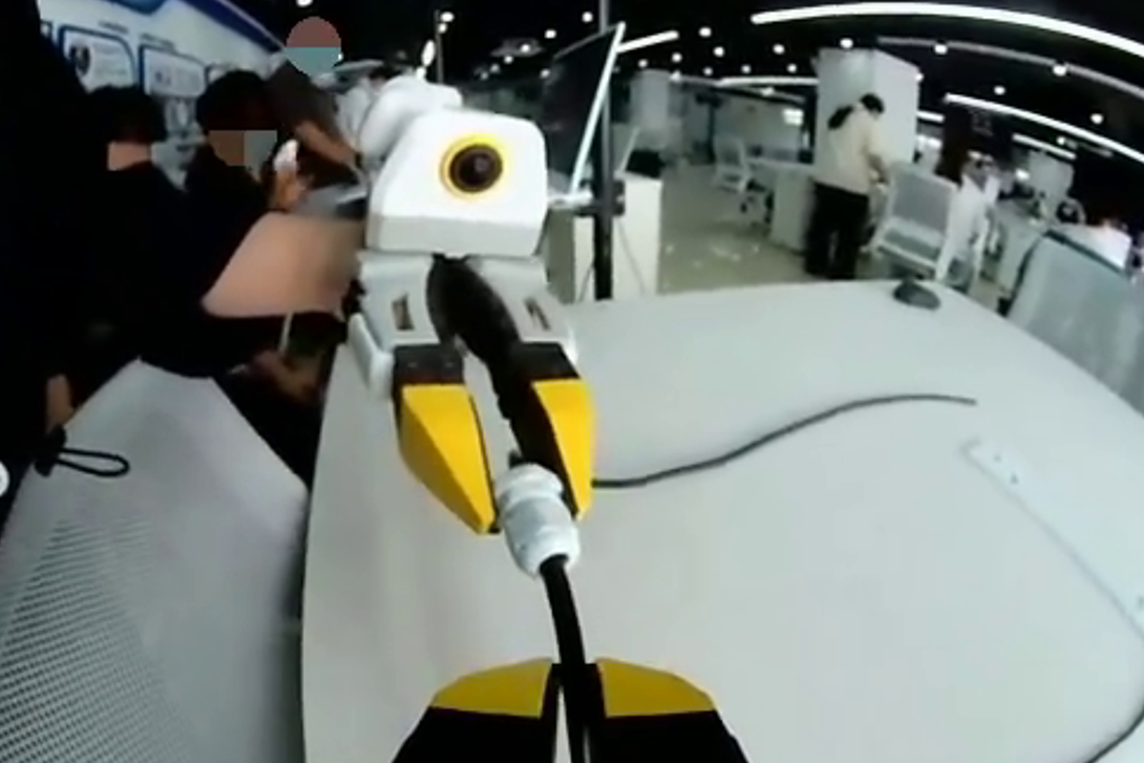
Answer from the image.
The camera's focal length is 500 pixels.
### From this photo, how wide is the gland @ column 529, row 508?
0.021 m

